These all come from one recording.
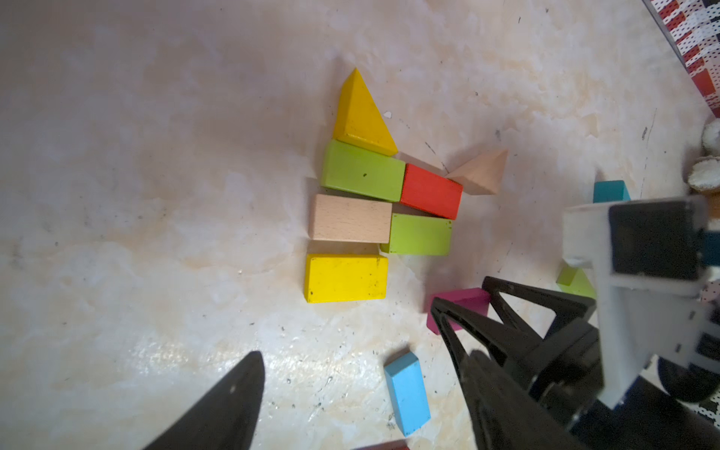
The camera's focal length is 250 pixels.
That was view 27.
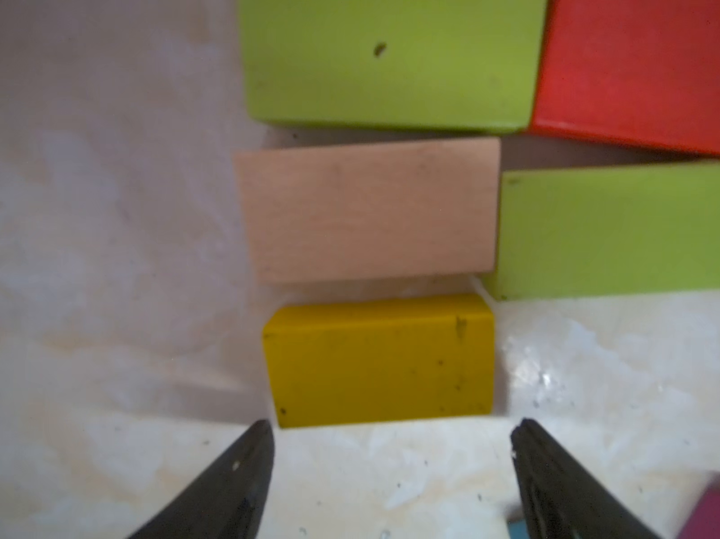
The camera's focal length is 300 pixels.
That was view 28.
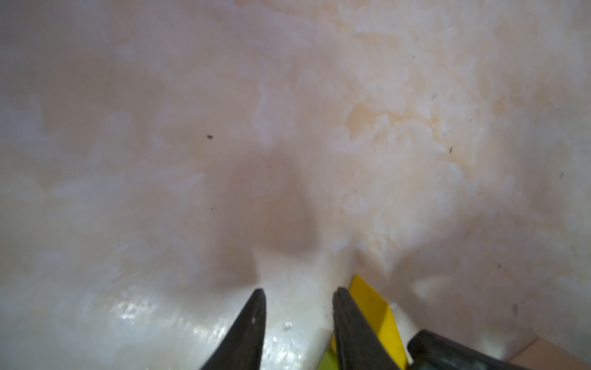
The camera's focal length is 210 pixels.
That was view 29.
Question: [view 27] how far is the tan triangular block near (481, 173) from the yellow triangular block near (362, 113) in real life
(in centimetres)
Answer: Straight line: 11.2 centimetres.

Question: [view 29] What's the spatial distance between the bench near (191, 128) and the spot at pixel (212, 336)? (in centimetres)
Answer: It's about 9.3 centimetres.

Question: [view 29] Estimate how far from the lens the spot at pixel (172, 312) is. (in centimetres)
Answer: It's roughly 9.5 centimetres from the lens.

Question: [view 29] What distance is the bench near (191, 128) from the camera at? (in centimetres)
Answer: The depth is 9.2 centimetres.

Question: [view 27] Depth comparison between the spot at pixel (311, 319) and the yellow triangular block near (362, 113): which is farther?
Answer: It would be the spot at pixel (311, 319).

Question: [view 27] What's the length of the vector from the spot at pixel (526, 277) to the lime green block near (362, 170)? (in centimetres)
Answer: They're about 23.2 centimetres apart.

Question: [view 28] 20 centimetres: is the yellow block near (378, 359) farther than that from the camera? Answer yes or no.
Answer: No.

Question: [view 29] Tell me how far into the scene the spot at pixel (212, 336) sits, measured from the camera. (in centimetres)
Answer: 10.1 centimetres.

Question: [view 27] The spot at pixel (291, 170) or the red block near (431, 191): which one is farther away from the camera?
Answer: It's the red block near (431, 191).

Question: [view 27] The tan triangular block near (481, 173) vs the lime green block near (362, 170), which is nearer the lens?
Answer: The lime green block is in front.

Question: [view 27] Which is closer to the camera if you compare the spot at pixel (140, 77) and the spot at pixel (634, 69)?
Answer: Closer: the spot at pixel (140, 77)

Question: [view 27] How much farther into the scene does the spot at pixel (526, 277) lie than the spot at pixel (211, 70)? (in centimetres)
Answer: The spot at pixel (526, 277) sits 13.4 centimetres further back.

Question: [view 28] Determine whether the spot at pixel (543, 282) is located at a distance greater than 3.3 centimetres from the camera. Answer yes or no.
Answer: Yes.

